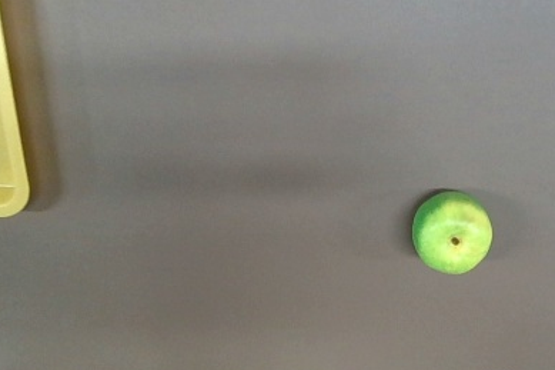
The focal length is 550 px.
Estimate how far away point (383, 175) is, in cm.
58.7
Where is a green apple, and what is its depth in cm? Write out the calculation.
Pixel: (451, 226)
Endpoints: (426, 200), (476, 264)
Span in the image = √((476 - 426)² + (264 - 200)²) = 81 px
Physical span ≈ 8.1 cm
Distance = focal length · physical span / span in the image = 550 · 8.1 / 81 = 55.0 cm
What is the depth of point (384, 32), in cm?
53.7
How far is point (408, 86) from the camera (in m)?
0.55
